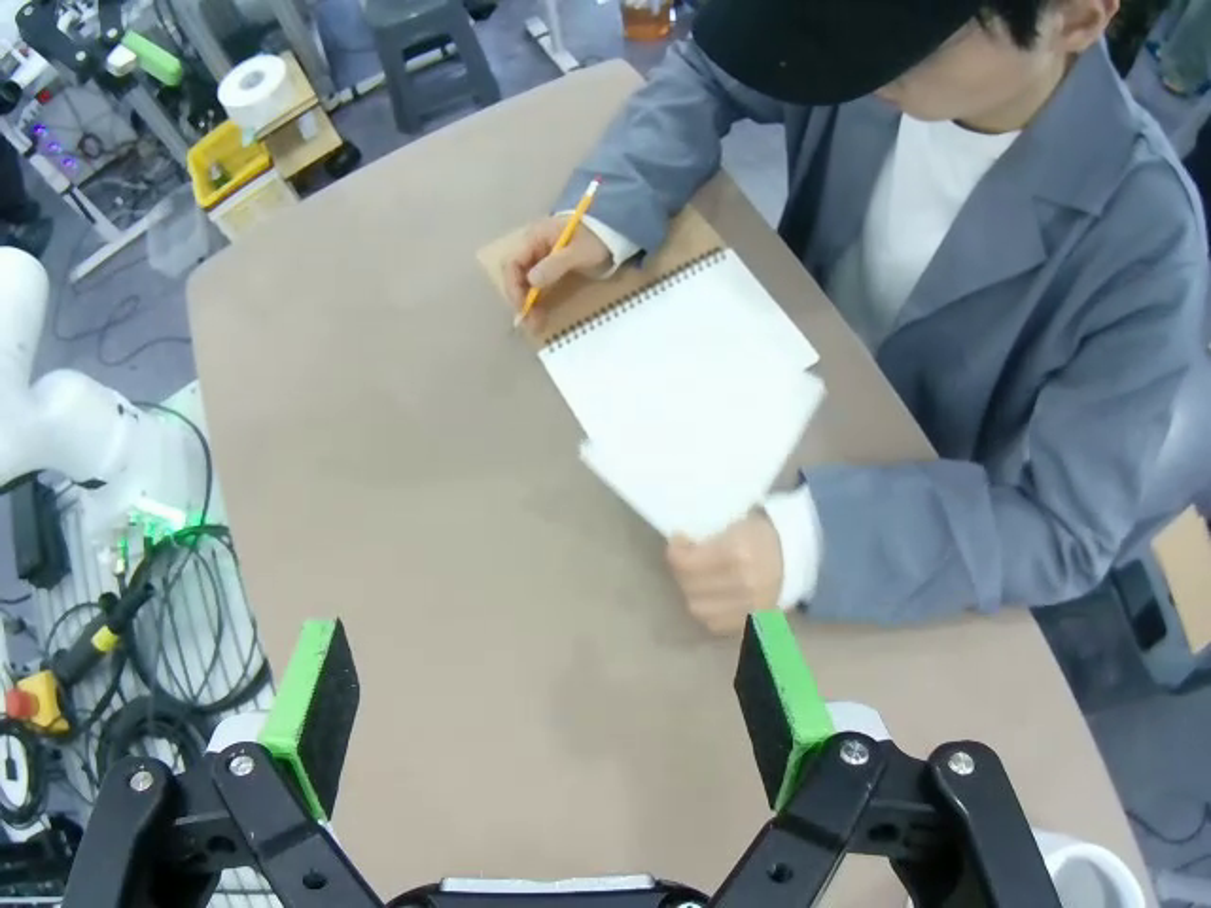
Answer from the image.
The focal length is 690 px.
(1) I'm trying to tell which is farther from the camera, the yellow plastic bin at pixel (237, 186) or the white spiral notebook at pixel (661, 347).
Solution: The yellow plastic bin, by depth.
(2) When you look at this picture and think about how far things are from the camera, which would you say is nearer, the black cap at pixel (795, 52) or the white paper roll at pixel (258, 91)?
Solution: Looks like the black cap.
